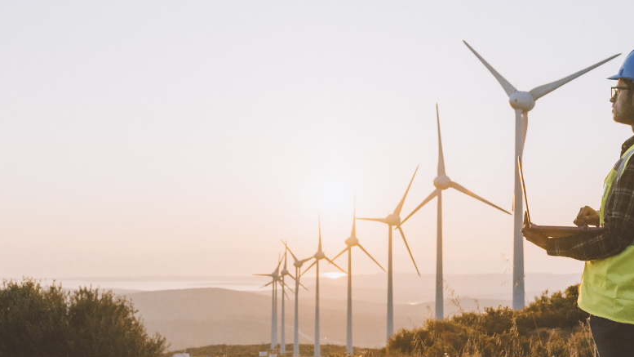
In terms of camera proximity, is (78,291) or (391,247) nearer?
(78,291)

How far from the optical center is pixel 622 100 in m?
4.04

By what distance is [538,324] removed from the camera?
17003mm

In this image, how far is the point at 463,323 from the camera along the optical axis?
1853 cm

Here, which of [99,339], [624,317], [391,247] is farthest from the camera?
[391,247]

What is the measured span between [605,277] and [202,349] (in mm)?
81397

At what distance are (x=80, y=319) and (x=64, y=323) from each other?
94 centimetres

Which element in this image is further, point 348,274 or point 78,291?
point 348,274

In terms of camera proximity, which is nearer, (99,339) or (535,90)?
(99,339)

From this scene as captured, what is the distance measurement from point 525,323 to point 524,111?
2240 cm

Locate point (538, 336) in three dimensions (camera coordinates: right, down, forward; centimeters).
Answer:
(475, 339, 1462)

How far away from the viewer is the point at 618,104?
13.4ft

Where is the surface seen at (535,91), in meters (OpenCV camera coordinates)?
(11.80, -4.69, 36.54)

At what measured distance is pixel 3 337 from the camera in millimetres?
23403

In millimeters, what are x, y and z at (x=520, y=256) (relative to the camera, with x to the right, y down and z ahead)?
(10425, 3964, 34882)

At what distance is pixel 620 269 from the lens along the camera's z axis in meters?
3.66

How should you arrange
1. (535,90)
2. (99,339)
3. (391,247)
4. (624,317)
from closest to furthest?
(624,317) → (99,339) → (535,90) → (391,247)

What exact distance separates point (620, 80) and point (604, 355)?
5.37 ft

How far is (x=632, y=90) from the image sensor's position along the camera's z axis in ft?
13.1

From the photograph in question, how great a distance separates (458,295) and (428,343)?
2.77 metres

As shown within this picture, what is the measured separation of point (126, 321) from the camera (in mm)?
26277

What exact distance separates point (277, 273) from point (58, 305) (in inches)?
2157

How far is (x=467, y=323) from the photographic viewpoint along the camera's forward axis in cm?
1844
